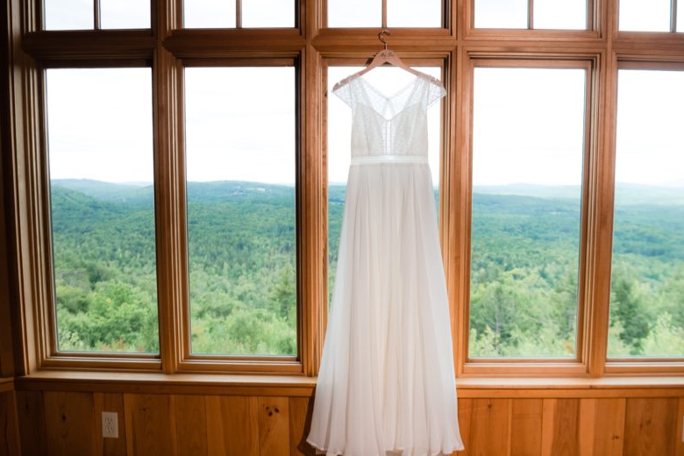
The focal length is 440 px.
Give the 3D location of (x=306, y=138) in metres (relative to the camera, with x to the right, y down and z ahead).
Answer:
(-0.14, -0.37, 1.85)

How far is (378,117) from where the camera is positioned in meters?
1.66

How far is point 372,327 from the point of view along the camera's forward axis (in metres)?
1.64

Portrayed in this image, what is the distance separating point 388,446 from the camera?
1616 millimetres

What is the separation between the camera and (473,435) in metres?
1.81

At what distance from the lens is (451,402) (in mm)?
1640

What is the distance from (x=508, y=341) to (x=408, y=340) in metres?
0.55

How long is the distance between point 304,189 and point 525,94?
1.02 meters

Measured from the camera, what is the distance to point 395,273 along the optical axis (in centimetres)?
166

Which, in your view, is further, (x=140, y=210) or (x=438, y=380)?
(x=140, y=210)

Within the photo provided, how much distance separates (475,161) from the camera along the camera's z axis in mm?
1844

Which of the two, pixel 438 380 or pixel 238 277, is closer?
pixel 438 380

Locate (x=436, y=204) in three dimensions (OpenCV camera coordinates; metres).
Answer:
(0.40, -0.10, 1.83)

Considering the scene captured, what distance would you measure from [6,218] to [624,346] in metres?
2.74

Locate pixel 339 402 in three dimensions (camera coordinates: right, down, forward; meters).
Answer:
(0.00, 0.65, 1.65)

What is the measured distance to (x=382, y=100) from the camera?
169 cm

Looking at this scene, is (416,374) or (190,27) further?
(190,27)

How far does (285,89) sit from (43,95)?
1.06 m

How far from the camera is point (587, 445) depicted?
178 centimetres

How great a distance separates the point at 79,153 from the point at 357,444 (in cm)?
171

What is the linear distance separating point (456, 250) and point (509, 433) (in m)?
0.81
